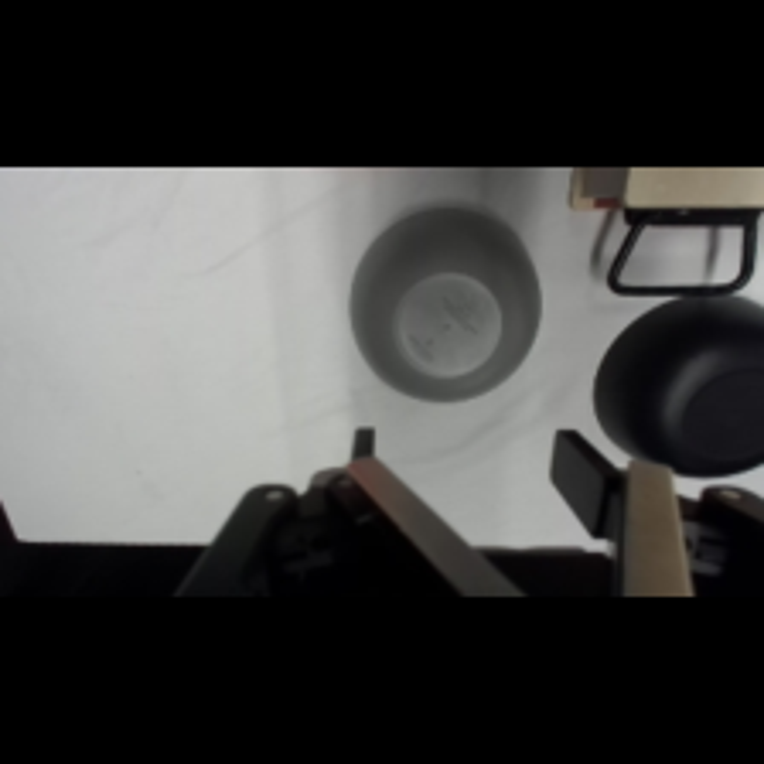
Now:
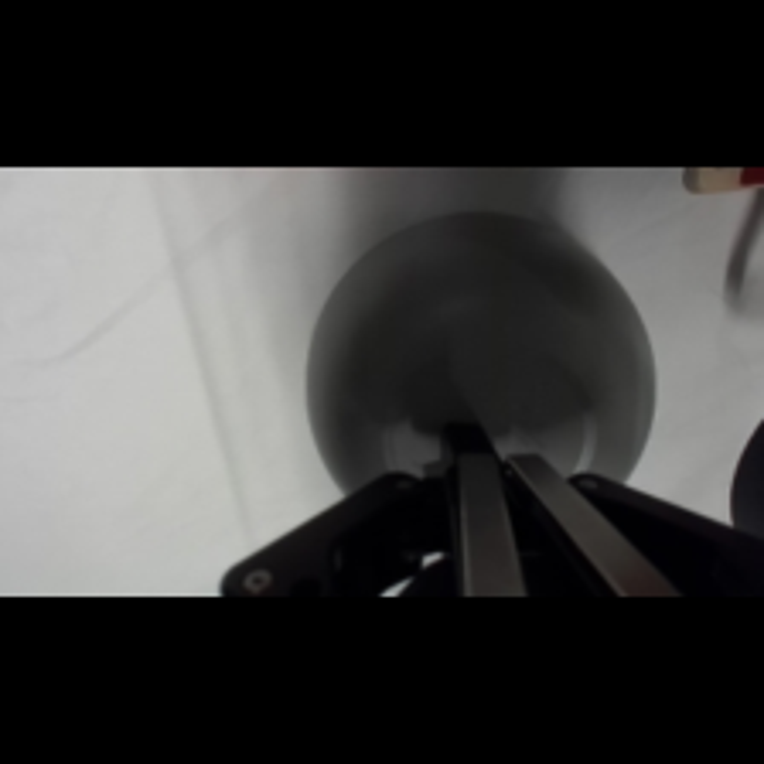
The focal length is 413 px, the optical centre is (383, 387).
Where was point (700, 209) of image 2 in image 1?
[575, 218]
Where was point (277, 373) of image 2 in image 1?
[331, 292]
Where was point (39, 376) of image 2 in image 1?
[188, 283]
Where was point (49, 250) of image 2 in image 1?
[209, 208]
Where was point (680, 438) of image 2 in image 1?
[562, 352]
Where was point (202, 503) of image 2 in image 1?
[275, 372]
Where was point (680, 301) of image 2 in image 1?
[564, 269]
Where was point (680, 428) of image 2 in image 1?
[563, 346]
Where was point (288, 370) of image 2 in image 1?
[338, 291]
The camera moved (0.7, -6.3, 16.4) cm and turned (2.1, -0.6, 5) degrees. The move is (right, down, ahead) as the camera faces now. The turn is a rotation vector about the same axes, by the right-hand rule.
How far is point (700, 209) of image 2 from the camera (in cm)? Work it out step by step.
In image 1: (575, 218)
Lens distortion: small
With the camera's turn undone = (575, 218) rotated by (-2.1, 0.6, -5) degrees = (563, 219)
Disparity in x = 563 - 700 = -137 px
Pixels from centre = 563 - 383 = 180 px
Depth = (focal length * move right - pixels from centre * move ahead) / disparity = (413 * 0.7 - 180 * 16.4) / (-137) = (289.1 - 2952) / (-137) = -2662.9 / (-137) = 19.4 cm
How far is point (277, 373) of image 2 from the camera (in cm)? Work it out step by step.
In image 1: (331, 292)
Lens distortion: small
With the camera's turn undone = (331, 292) rotated by (-2.1, 0.6, -5) degrees = (328, 313)
Disparity in y = 313 - 373 = -60 px
Pixels from centre = 313 - 387 = -74 px
Depth = (focal length * move down - pixels from centre * move ahead) / disparity = (413 * (-6.3) - (-74) * 16.4) / (-60) = (-2601.9 - (-1213.6)) / (-60) = -1388.3 / (-60) = 23.1 cm
